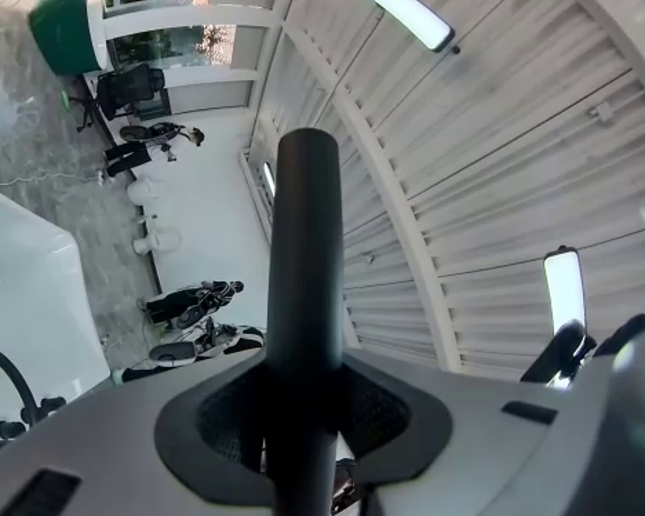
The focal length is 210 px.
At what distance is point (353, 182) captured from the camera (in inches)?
88.22

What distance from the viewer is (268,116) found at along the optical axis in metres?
3.25

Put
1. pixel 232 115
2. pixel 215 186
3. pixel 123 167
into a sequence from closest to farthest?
pixel 123 167
pixel 232 115
pixel 215 186

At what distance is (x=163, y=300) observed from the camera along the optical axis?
2604 millimetres

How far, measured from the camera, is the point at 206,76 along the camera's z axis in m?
2.15

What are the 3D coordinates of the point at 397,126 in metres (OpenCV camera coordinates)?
(0.654, -1.095, 1.542)

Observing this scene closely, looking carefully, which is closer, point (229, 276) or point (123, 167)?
point (123, 167)

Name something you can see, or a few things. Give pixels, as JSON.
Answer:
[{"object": "black handle", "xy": [309, 290]}]

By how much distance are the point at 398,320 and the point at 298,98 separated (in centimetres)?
318.0

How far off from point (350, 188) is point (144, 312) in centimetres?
331.3

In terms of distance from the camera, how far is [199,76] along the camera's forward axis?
2102 millimetres

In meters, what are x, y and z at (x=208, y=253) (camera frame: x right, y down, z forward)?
(-2.249, -0.084, 3.762)

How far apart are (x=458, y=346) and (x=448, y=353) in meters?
0.16

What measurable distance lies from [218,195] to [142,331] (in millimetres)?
3034

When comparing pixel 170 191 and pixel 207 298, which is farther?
pixel 170 191

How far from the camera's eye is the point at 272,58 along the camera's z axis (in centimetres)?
227.7

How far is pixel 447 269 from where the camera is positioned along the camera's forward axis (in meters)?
1.63

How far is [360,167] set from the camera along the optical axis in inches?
81.45
